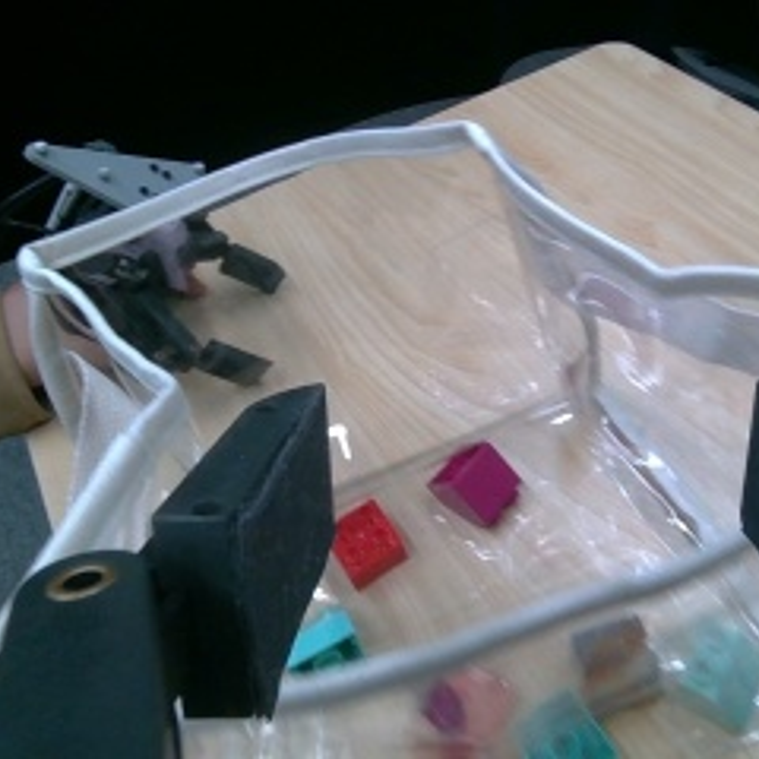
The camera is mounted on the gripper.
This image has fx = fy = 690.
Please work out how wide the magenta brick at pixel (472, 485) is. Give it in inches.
Best guess: 1.5 in.
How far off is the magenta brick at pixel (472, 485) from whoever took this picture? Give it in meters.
0.345 m.
